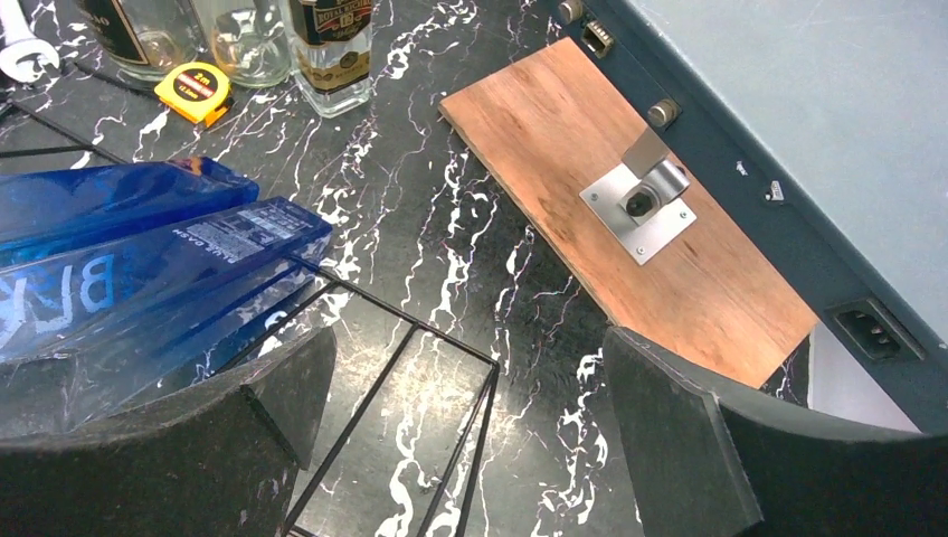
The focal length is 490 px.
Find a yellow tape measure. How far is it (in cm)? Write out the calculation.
Pixel: (192, 90)
Edges: (175, 70), (221, 115)
Span in the image = sqrt((221 - 175)**2 + (115 - 70)**2) = 64 px
Real span ~ 5.8 cm
Depth = focal length * real span / span in the image = 490 * 5.8 / 64 = 44.4 cm
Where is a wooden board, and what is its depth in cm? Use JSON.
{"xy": [544, 120], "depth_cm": 54.3}
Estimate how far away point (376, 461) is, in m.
0.404
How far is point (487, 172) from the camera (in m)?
0.520
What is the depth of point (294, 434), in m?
0.117
